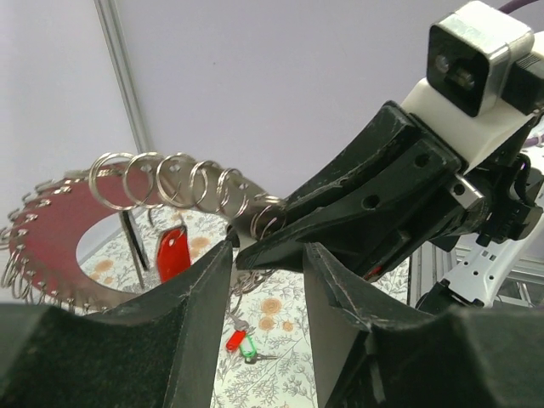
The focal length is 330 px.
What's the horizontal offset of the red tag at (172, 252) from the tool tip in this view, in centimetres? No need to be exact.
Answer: left 4
